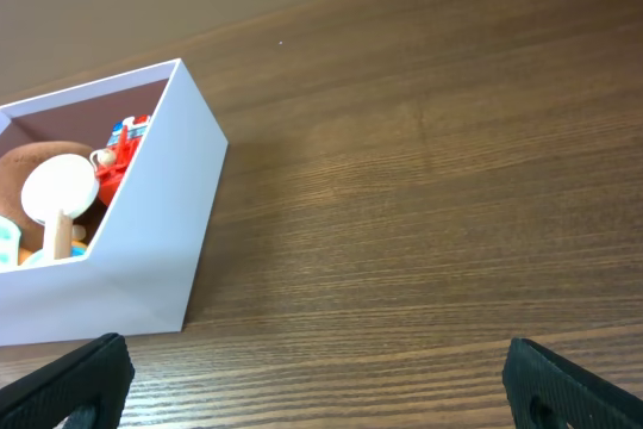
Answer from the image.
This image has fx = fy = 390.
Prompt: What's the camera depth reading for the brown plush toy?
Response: Approximately 0.273 meters.

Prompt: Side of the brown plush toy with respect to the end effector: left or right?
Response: I'm going with left.

